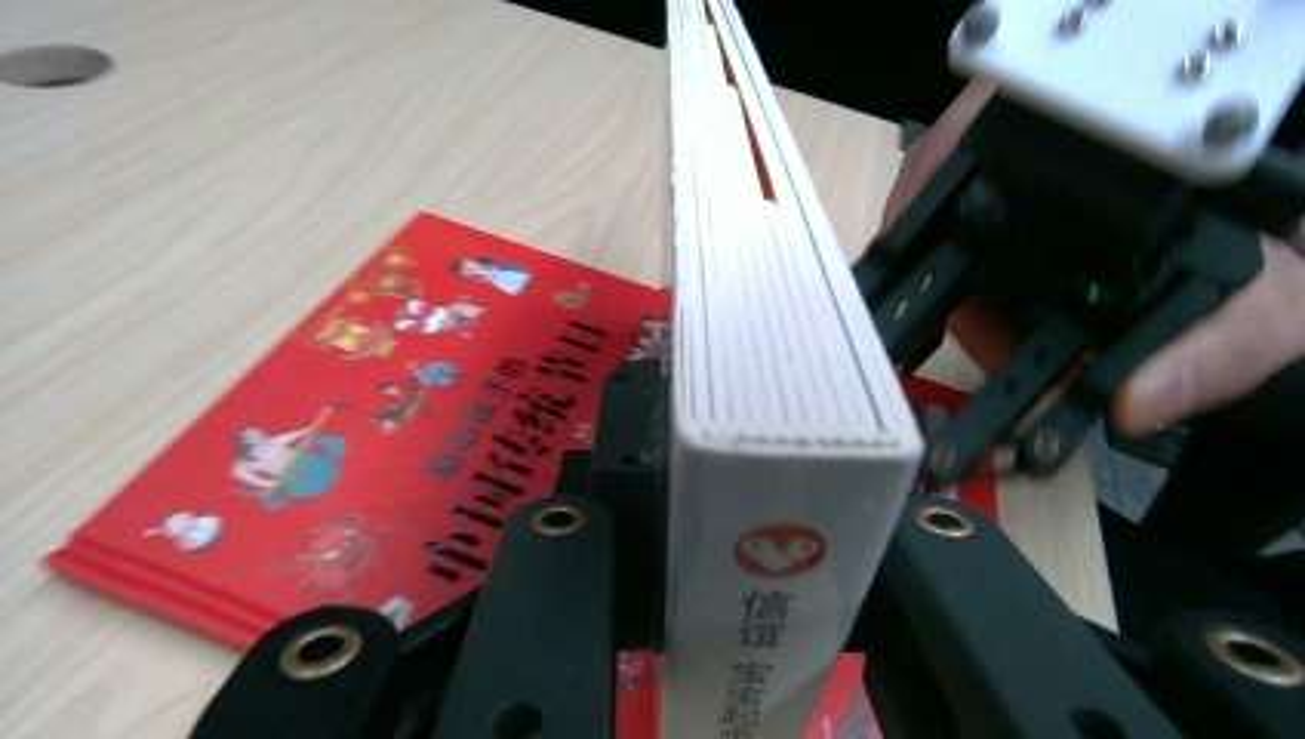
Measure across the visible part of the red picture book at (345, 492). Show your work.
True size ~ 17.4 cm
Edges: (198, 629), (587, 269)
Apparent size = sqrt((587 - 198)**2 + (629 - 269)**2) = 530 px
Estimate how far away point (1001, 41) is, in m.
0.123
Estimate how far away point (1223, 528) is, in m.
0.407
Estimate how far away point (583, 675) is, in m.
0.052
